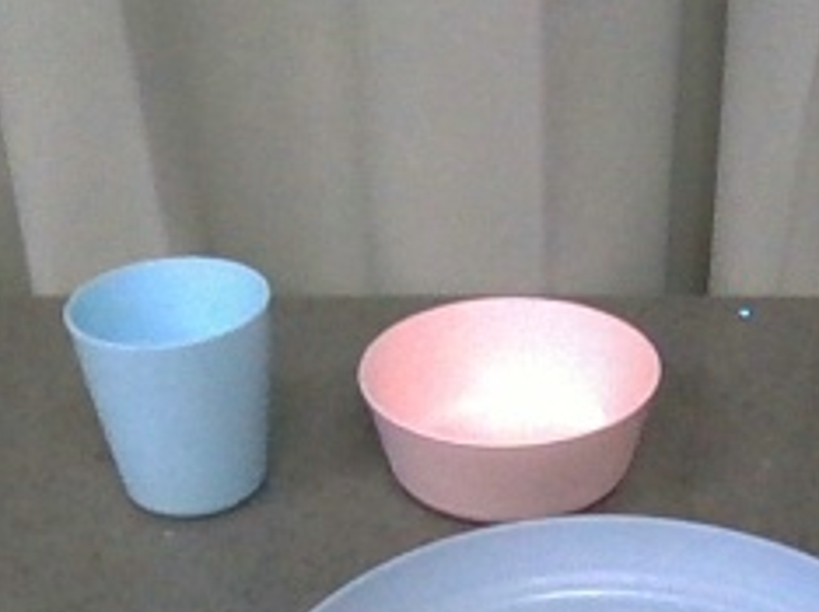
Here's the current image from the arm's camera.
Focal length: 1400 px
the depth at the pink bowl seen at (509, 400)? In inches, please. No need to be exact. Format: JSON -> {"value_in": 24}
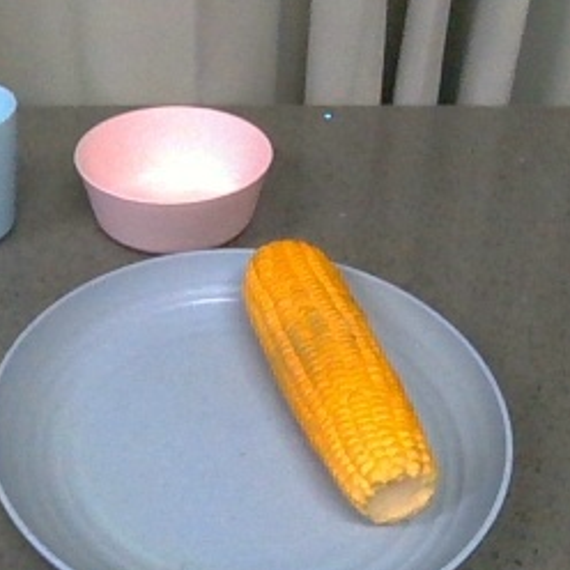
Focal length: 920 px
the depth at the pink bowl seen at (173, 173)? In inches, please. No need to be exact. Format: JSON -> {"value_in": 24}
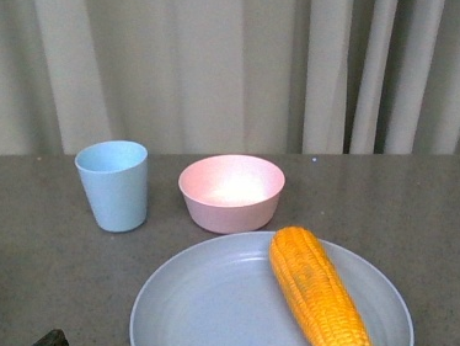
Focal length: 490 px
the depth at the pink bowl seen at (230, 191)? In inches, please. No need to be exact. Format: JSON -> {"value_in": 24}
